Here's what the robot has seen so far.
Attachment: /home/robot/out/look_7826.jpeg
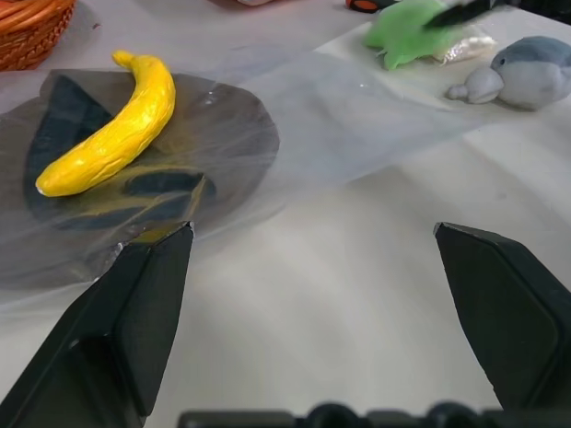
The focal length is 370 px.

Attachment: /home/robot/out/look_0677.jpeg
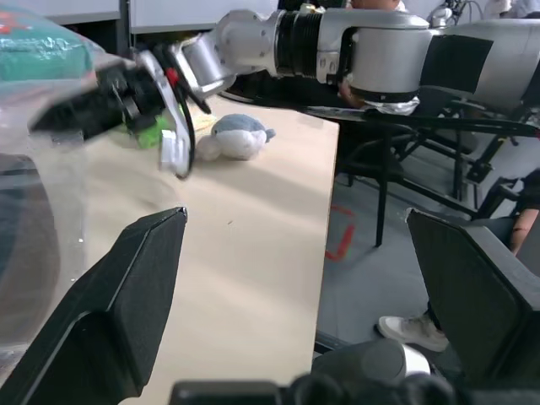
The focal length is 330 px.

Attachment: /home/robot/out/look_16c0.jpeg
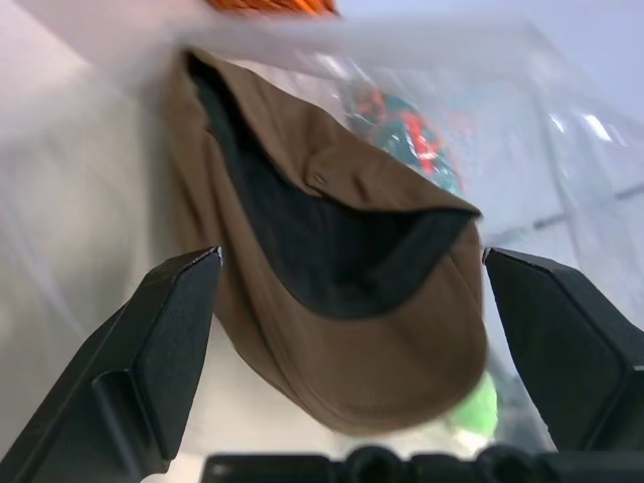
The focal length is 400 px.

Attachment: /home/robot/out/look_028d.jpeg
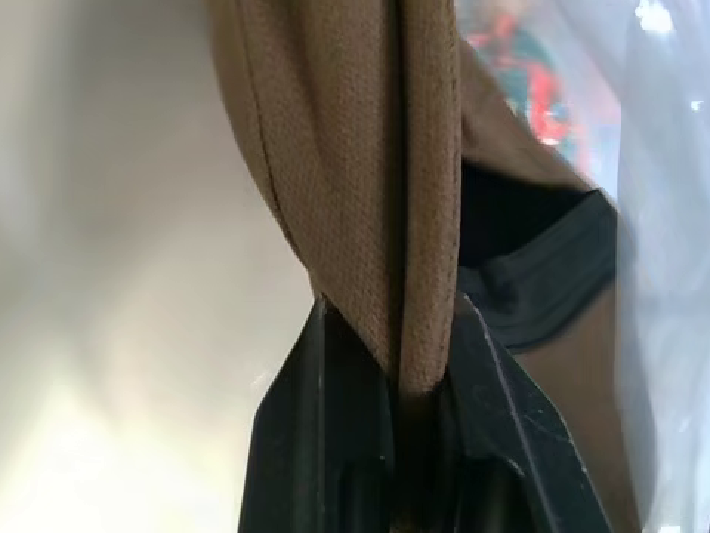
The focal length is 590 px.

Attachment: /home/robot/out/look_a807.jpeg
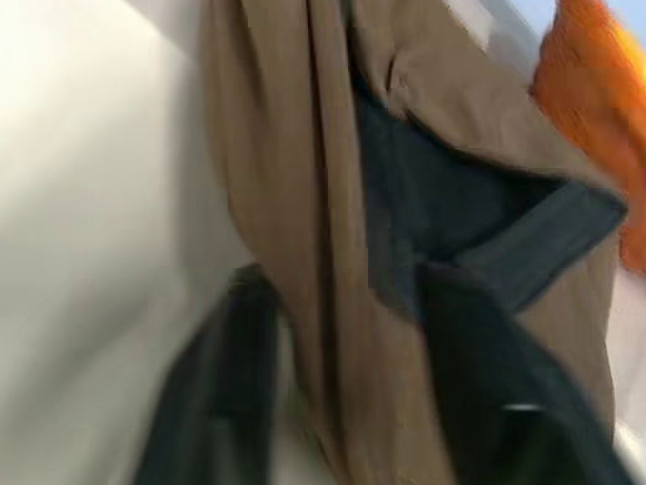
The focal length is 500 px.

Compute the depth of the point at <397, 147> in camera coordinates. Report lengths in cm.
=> 19.8
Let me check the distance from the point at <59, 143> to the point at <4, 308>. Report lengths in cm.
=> 3.9
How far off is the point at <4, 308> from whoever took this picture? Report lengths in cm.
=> 9.1
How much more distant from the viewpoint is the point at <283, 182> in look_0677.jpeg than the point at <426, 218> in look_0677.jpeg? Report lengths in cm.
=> 39.9
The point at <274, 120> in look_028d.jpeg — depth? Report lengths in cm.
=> 7.2
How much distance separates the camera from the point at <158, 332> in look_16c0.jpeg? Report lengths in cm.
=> 6.6
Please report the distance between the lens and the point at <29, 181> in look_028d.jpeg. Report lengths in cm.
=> 12.7
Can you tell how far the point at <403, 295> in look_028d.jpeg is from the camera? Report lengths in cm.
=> 6.7
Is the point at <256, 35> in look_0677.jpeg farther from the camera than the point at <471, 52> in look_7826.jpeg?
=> no
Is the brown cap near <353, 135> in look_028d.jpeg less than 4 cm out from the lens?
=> no
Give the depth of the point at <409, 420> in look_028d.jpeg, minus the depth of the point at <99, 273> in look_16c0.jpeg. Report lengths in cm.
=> -5.7
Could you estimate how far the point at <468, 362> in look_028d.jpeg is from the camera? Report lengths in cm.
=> 6.6
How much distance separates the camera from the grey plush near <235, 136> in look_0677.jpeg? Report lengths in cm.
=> 48.8
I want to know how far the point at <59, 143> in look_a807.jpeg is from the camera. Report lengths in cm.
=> 10.9
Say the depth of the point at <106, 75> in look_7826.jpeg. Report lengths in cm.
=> 30.7
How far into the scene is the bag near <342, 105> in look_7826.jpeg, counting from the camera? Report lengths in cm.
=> 35.6
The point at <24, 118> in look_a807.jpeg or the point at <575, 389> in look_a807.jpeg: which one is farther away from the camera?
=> point at <24, 118> in look_a807.jpeg
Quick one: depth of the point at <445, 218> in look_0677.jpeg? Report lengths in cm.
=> 8.5
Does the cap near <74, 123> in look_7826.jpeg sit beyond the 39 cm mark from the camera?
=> no
